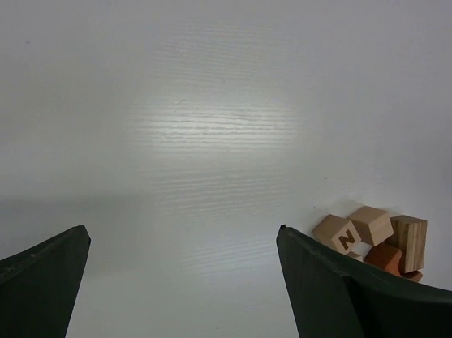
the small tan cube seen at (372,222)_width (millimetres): 36
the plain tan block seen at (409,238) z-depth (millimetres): 356
